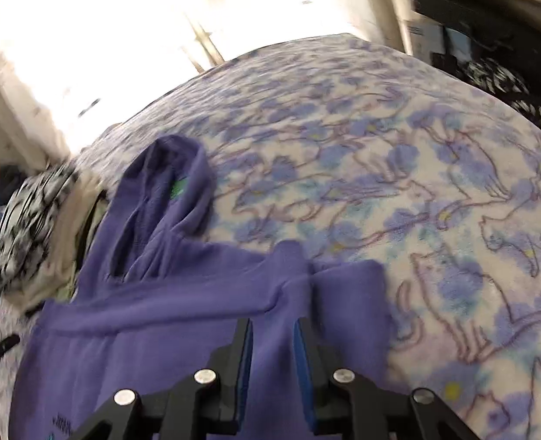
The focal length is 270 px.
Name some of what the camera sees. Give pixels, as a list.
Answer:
- bright window [120, 21]

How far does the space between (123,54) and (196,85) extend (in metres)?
0.503

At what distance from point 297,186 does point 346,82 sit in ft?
0.923

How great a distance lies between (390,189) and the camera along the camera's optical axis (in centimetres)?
25.8

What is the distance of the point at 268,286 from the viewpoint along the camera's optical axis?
0.199 metres

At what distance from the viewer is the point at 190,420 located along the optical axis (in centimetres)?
5.1

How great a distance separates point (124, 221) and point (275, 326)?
323 millimetres

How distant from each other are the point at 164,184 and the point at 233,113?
8.92 inches

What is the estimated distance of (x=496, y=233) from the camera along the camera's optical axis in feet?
0.580

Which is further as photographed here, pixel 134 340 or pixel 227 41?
pixel 227 41

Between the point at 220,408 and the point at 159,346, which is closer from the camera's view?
the point at 220,408

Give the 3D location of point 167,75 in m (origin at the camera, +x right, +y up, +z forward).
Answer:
(-0.482, 0.706, 1.073)

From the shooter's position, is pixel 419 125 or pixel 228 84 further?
pixel 228 84

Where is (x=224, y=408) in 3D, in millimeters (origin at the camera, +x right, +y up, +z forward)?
(-14, -53, 62)

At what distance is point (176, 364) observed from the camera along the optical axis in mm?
167

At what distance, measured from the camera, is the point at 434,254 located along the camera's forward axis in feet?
0.630

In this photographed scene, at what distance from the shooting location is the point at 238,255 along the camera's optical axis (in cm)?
25.6

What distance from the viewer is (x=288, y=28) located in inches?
38.27
